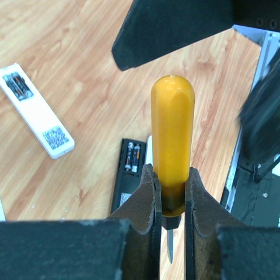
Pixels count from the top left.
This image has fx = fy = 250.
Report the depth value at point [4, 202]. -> About 33.9 cm
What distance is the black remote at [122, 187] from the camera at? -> About 36.7 cm
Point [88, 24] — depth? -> About 48.2 cm
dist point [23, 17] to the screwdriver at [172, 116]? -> About 45.3 cm
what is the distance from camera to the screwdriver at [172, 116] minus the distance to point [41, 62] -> About -33.0 cm
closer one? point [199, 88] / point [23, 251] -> Point [23, 251]
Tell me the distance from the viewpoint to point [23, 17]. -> About 45.2 cm
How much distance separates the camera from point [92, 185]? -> About 37.3 cm
